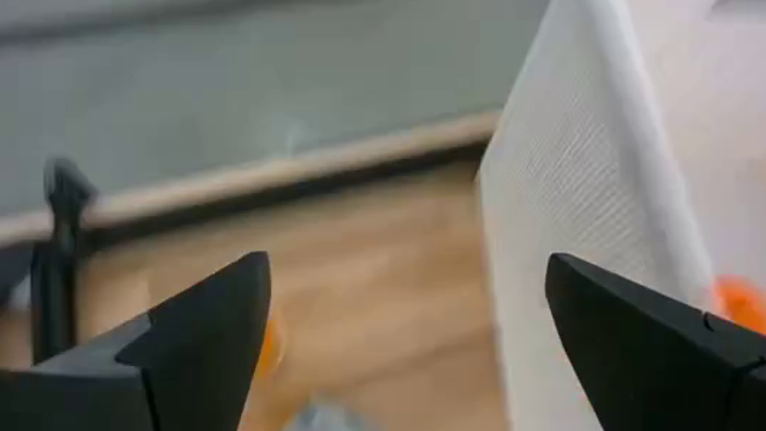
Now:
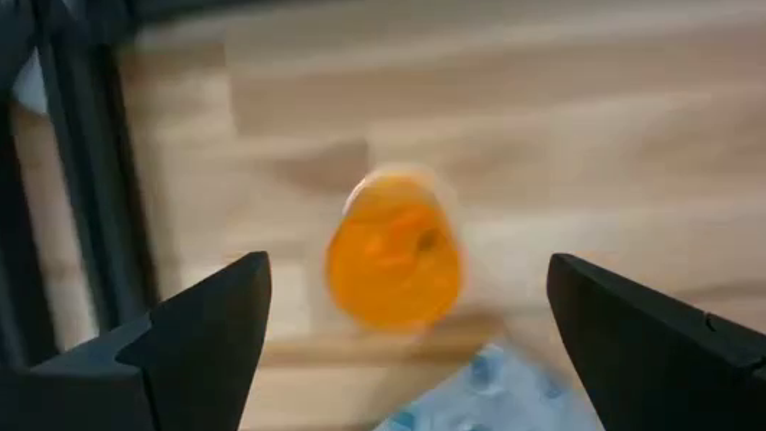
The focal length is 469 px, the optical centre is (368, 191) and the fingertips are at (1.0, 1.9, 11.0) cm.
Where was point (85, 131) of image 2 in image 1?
[54, 315]
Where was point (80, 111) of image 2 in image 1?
[52, 304]
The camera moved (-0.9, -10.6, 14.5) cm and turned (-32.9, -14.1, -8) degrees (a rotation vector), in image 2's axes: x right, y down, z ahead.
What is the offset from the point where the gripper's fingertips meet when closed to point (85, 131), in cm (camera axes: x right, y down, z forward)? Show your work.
Match in image 1: (54, 315)
Lens distortion: small
Without the rotation = (54, 315) rotated by (32.9, 14.1, 8) degrees = (199, 4)
Shift in y = 4 - 131 = -127 px
Pixels from centre = 4 - 191 = -187 px
Depth = (focal length × move down - pixels from centre × move ahead) / shift = (469 × (-10.6) - (-187) × 14.5) / (-127) = (-4971.4 - (-2711.5)) / (-127) = -2259.9 / (-127) = 17.8 cm
Right of the camera ≈ -10.9 cm
Down from the camera ≈ -2.3 cm
From the fingertips = (right, down, depth) - fingertips = (-10.9, -2.3, 17.8) - (1.0, 1.9, 11.0) = (-11.9, -4.2, 6.8) cm
Between the fingers? no
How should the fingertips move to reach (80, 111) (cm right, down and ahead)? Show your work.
Match in image 1: (52, 304)
Lens distortion: small
Without the rotation = (52, 304) rotated by (32.9, 14.1, 8) degrees = (196, -7)
Shift in y = -7 - 111 = -118 px
Pixels from centre = -7 - 191 = -198 px
Depth = (focal length × move down - pixels from centre × move ahead) / shift = (469 × (-10.6) - (-198) × 14.5) / (-118) = (-4971.4 - (-2871)) / (-118) = -2100.4 / (-118) = 17.8 cm
Right of the camera ≈ -11.1 cm
Down from the camera ≈ -3.1 cm
From the fingertips = (right, down, depth) - fingertips = (-11.1, -3.1, 17.8) - (1.0, 1.9, 11.0) = (-12.1, -5.0, 6.8) cm
Between the fingers? no
